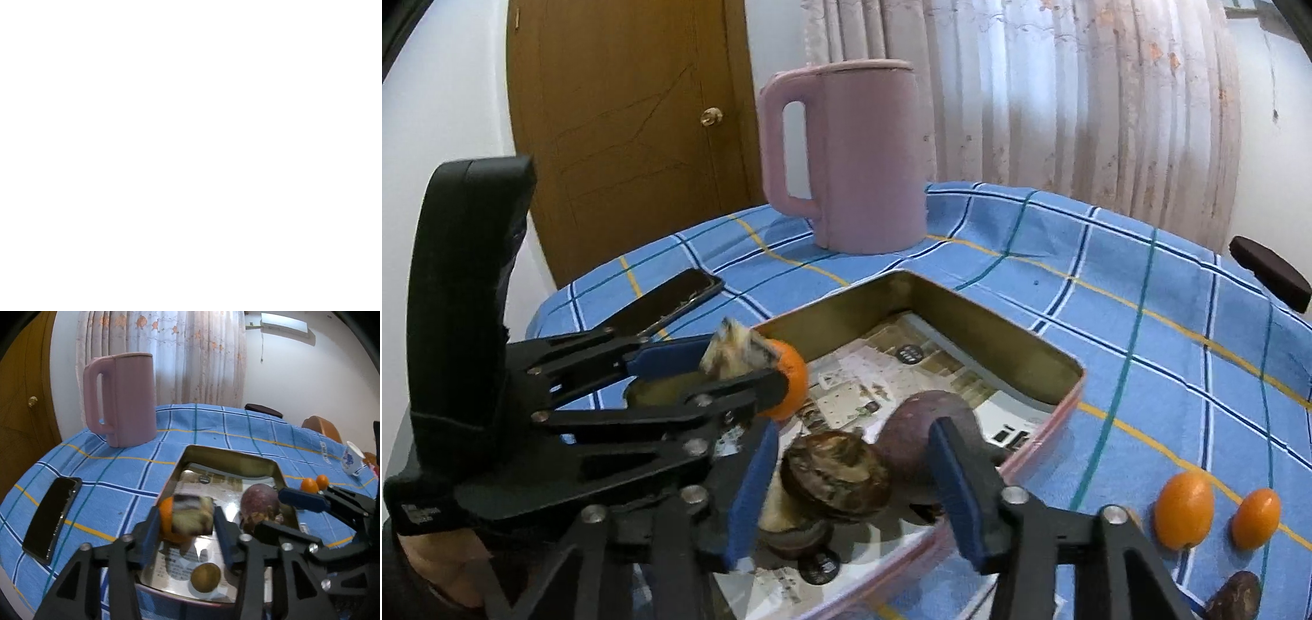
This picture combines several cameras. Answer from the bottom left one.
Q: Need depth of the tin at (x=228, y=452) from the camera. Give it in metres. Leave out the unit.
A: 0.213
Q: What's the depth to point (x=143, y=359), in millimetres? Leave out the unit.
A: 219
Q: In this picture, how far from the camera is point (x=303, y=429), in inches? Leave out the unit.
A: 13.8
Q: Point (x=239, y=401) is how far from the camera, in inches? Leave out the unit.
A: 84.7
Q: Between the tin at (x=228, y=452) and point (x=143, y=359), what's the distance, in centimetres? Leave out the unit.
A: 25.1
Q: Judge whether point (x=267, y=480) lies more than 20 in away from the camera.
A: no
